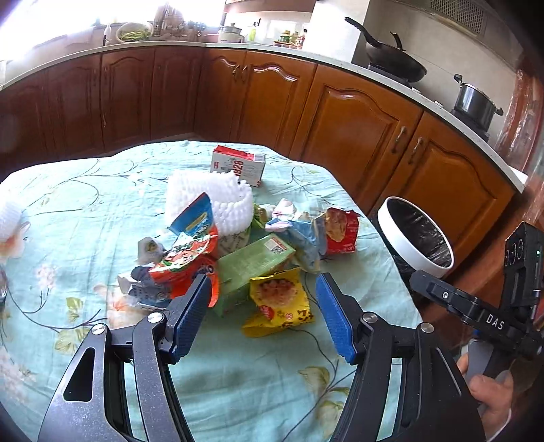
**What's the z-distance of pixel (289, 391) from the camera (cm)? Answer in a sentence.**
I'd estimate 13.7 centimetres.

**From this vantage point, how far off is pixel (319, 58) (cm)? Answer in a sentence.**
It's 63.8 centimetres away.

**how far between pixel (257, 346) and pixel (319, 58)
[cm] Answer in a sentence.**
They're about 94.6 centimetres apart.

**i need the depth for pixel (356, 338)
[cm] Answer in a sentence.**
Pixel (356, 338) sits about 6.7 centimetres away.

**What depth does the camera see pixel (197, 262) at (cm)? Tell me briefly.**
Somewhere near 14.5 centimetres.

